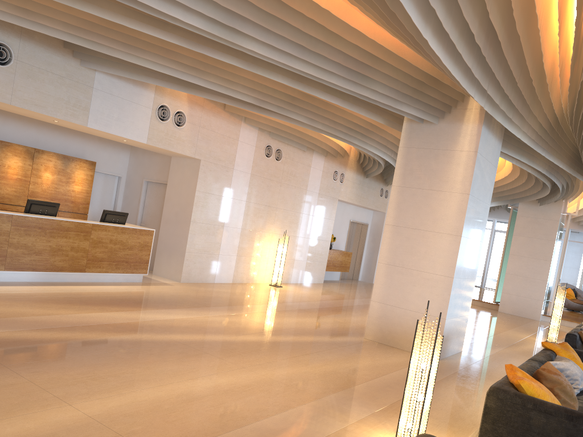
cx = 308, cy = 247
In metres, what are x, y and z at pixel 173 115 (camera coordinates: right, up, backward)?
(-2.60, 2.54, -9.67)

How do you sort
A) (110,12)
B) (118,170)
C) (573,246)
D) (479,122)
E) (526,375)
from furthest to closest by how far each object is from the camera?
(573,246)
(118,170)
(479,122)
(110,12)
(526,375)

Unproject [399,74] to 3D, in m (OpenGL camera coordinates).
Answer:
(1.21, 2.30, -6.70)

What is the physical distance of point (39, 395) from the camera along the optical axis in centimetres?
385

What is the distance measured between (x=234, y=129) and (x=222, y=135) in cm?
41

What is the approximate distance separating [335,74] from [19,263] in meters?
5.52

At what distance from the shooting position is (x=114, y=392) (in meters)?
4.15

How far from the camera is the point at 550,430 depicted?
3.84 meters

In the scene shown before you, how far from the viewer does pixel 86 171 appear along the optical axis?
35.4 feet

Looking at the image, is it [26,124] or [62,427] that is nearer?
[62,427]

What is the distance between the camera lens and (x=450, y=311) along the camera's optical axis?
7590 millimetres

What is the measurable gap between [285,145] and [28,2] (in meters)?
7.09

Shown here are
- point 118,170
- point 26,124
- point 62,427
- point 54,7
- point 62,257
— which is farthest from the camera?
point 118,170

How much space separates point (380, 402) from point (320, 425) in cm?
108

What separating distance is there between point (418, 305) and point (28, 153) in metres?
7.84

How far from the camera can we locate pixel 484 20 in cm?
495

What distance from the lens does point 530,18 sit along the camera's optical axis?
17.5 ft

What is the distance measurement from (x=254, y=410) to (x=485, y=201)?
5.53m

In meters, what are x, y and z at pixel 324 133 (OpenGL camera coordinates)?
(0.31, 2.30, -10.16)

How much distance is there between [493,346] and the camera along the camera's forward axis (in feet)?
31.3

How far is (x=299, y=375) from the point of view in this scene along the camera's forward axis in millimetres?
5536

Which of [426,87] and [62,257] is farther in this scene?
[62,257]

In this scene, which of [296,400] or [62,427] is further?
[296,400]
